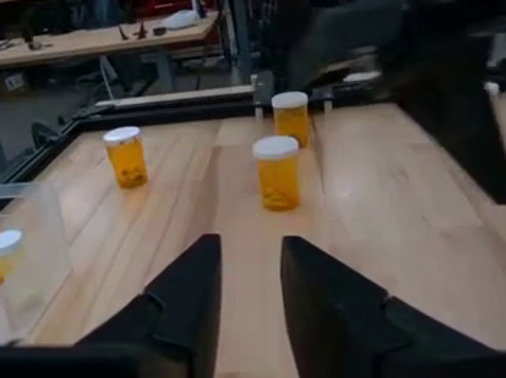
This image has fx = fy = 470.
Along the horizontal axis, does the gripper sit right of the white cap @ column 275, row 147?
(a) Yes (b) No
(b)
Will the fingertips go beyond the white cap @ column 275, row 147 if the gripper is pushed forward 0.2m?
(a) Yes (b) No
(b)
